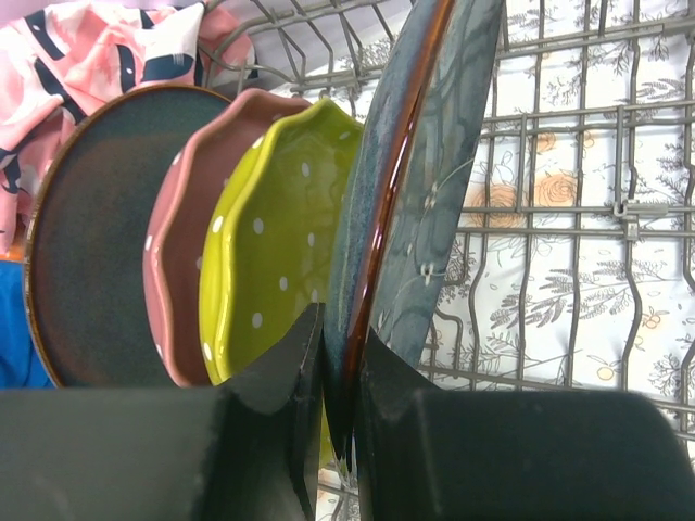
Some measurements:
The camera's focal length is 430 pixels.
Operator: Estimate depth: point <337, 24>. Report lengths in centimeters. Tell me briefly.
Robot: Estimated at 35.5 cm.
Operator: How big is the depth gap between point <636, 142> and point <269, 351> in centimeters? Answer in a sentence.
Robot: It's 17.2 cm farther away.
Operator: Identify whichever of point <615, 139> and point <206, 233> lies farther from the camera. Tell me briefly.
Robot: Looks like point <615, 139>.
